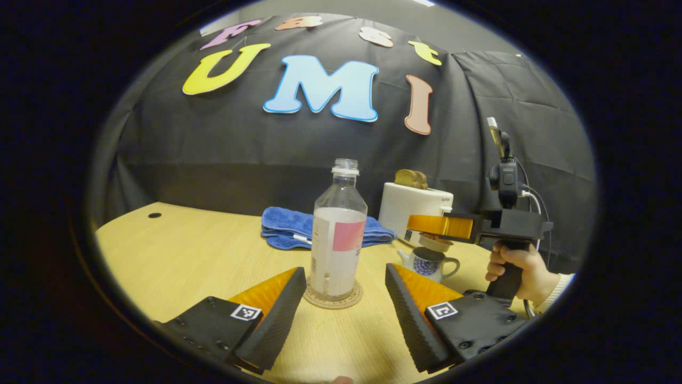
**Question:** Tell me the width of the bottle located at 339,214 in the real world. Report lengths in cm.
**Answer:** Around 5.5 cm.

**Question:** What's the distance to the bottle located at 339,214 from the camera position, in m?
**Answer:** Around 0.167 m.

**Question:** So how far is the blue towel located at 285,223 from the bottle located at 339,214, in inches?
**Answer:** Around 11.0 in.

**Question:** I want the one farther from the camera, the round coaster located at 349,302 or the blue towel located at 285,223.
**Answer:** The blue towel.

